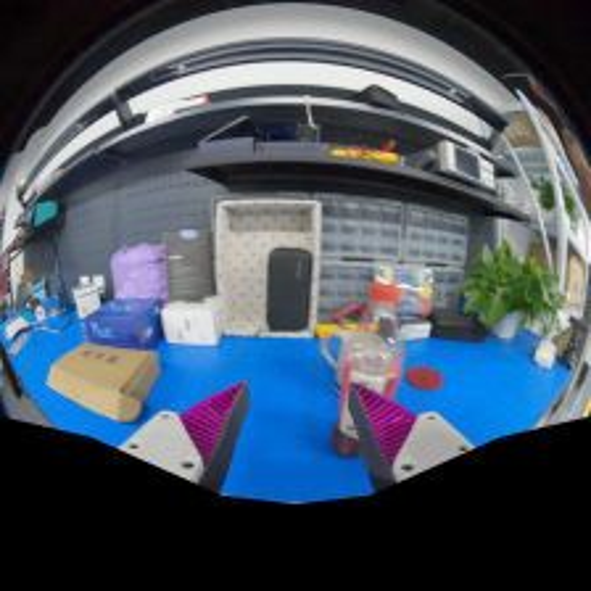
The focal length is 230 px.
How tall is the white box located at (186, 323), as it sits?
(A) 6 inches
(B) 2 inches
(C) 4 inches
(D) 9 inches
(C) 4 inches
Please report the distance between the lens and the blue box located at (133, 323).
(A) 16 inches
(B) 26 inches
(A) 16 inches
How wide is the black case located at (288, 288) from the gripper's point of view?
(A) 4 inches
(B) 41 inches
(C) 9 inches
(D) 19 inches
(A) 4 inches
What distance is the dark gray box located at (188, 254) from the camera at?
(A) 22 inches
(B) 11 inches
(A) 22 inches
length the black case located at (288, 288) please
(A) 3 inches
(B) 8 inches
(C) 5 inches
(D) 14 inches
(B) 8 inches
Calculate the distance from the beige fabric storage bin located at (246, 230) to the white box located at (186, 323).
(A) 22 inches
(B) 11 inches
(B) 11 inches
